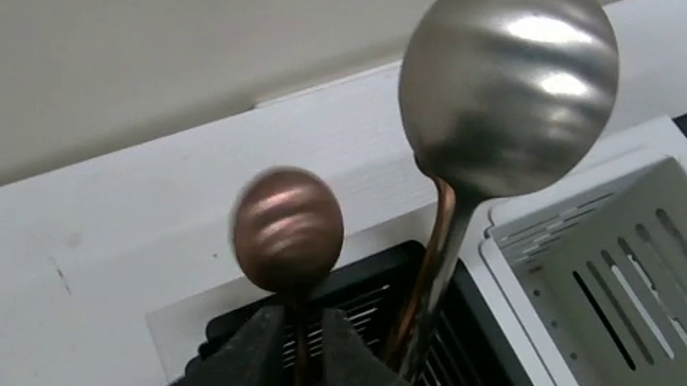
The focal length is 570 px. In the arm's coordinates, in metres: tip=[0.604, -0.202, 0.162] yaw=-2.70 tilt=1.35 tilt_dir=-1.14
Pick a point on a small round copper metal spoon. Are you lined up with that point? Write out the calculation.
Small round copper metal spoon: at (288, 230)
Where the gripper would land if lowered vertically: (298, 327)
Offset right in the picture: about -0.004 m
Offset up in the picture: about 0.015 m
Picture right, in the arm's axes = (cos(yaw), sin(yaw)) = (cos(-2.70), sin(-2.70)) = (-0.904, -0.427)
Picture up, in the arm's axes = (-sin(yaw), cos(yaw)) = (0.427, -0.904)
Move = offset right * picture right + offset up * picture up = -0.004 * (-0.904, -0.427) + 0.015 * (0.427, -0.904) = (0.010, -0.012) m
Goal = tip + move = (0.604, -0.202) + (0.010, -0.012) = (0.614, -0.214) m
Length of the move = sqrt(0.010^2 + (-0.012)^2) = 0.016 m
Lined up (within 0.02 m)? 0.016 < 0.02, so yes
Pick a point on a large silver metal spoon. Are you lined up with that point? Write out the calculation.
Large silver metal spoon: at (506, 77)
Where the gripper would land if lowered vertically: (298, 327)
Offset right in the picture: about 0.043 m
Offset up in the picture: about 0.038 m
Picture right, in the arm's axes = (cos(yaw), sin(yaw)) = (cos(-2.70), sin(-2.70)) = (-0.904, -0.427)
Picture up, in the arm's axes = (-sin(yaw), cos(yaw)) = (0.427, -0.904)
Move = offset right * picture right + offset up * picture up = 0.043 * (-0.904, -0.427) + 0.038 * (0.427, -0.904) = (-0.023, -0.053) m
Goal = tip + move = (0.604, -0.202) + (-0.023, -0.053) = (0.581, -0.255) m
Length of the move = sqrt((-0.023)^2 + (-0.053)^2) = 0.058 m
Lined up (within 0.02 m)? 0.058 >= 0.02, so no
